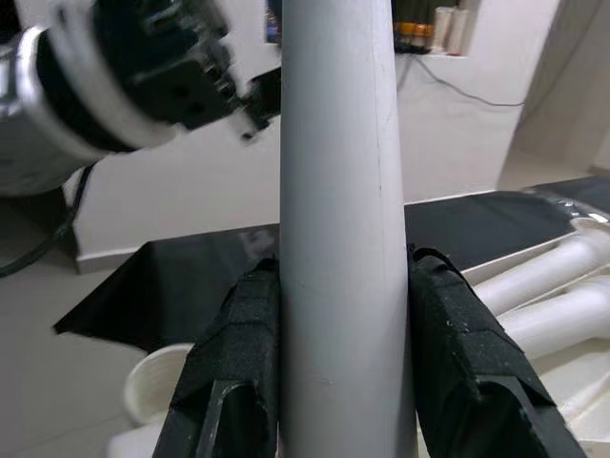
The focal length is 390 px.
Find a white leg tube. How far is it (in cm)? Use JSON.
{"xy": [346, 371], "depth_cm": 7.3}
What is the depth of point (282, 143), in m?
0.09
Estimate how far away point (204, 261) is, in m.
0.38
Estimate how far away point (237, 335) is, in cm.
6.6
